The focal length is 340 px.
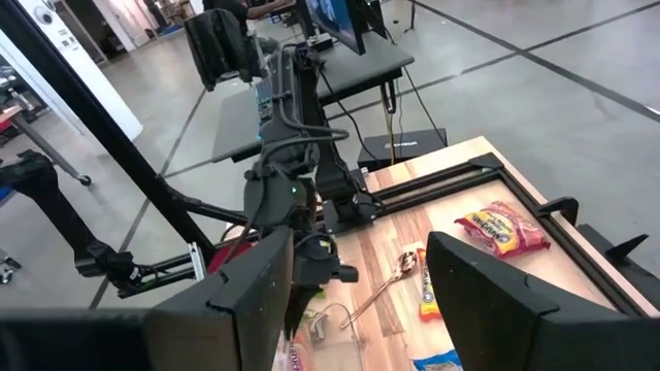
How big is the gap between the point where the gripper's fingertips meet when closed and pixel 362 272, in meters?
0.626

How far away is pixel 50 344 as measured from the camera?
3.5cm

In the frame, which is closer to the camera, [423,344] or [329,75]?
[423,344]

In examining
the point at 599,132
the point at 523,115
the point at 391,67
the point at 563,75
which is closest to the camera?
the point at 391,67

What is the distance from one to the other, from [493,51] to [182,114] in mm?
3759

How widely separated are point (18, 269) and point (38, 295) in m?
0.634

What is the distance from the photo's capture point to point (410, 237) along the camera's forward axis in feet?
2.426

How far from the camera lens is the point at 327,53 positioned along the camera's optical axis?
4.856 ft

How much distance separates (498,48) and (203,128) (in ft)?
10.774

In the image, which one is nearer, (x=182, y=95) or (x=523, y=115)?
(x=523, y=115)

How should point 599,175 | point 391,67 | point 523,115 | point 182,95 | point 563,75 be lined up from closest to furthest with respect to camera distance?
point 391,67, point 599,175, point 523,115, point 563,75, point 182,95

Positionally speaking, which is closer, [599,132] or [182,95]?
[599,132]

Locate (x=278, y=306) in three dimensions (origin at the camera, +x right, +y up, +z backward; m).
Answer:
(-0.014, -0.032, -0.090)

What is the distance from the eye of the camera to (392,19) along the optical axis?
503.6 cm

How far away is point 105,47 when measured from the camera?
605.4 centimetres

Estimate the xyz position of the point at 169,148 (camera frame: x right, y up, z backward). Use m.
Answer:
(-1.782, 0.425, -3.701)

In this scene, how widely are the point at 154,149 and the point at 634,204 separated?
414.4 centimetres

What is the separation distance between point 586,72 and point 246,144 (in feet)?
8.902

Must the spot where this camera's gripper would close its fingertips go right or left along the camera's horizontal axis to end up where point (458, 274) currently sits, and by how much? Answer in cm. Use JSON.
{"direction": "right", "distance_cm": 2.2}

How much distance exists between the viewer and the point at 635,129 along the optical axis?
1.942m

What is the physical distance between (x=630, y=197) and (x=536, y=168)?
44.6 centimetres

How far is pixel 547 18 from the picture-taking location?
351.3 cm

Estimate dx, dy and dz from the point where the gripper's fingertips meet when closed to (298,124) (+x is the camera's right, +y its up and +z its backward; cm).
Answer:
(-5.5, 10.6, -35.6)

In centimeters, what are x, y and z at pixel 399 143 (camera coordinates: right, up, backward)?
(43.0, 27.0, -208.5)

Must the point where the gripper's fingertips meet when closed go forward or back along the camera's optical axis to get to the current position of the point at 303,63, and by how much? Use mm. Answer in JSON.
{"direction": "forward", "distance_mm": 459}

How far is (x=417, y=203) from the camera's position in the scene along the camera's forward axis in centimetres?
80.8

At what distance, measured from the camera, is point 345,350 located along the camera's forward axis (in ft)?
1.946
